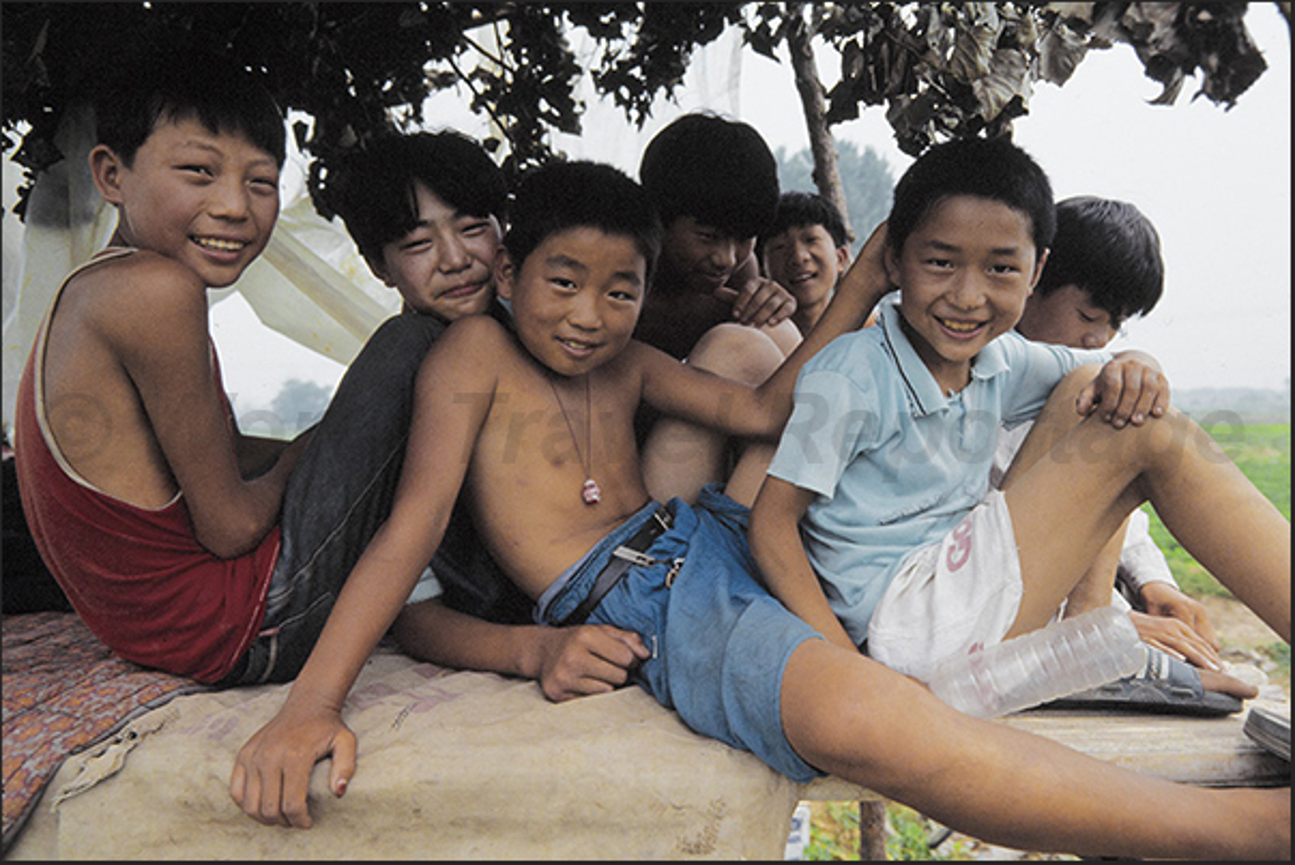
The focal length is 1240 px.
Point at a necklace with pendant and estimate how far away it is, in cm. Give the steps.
Position in the image: (589, 481)
Opposite edges: (550, 378), (595, 503)
Apparent span = √((595 - 550)² + (503 - 378)²) = 133 px
Physical span ≈ 15.7 cm
Depth = focal length · physical span / apparent span = 1240 · 15.7 / 133 = 146.4 cm
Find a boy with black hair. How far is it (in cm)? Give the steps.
Position in the image: (166, 415)
Opposite edges: (166, 50), (222, 685)
Apparent span = √((222 - 166)² + (685 - 50)²) = 637 px
Physical span ≈ 69.7 cm
Depth = focal length · physical span / apparent span = 1240 · 69.7 / 637 = 135.7 cm
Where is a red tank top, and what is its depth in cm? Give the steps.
Position in the image: (134, 556)
Opposite edges: (18, 389), (228, 668)
Apparent span = √((228 - 18)² + (668 - 389)²) = 349 px
Physical span ≈ 37.8 cm
Depth = focal length · physical span / apparent span = 1240 · 37.8 / 349 = 134.3 cm
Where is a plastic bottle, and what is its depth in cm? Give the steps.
Position in the image: (1042, 664)
Opposite edges: (937, 696), (1139, 638)
Apparent span = √((1139 - 937)² + (696 - 638)²) = 210 px
Physical span ≈ 22.7 cm
Depth = focal length · physical span / apparent span = 1240 · 22.7 / 210 = 134.0 cm
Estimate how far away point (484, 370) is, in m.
1.43
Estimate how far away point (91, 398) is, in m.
1.27
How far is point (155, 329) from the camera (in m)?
1.26
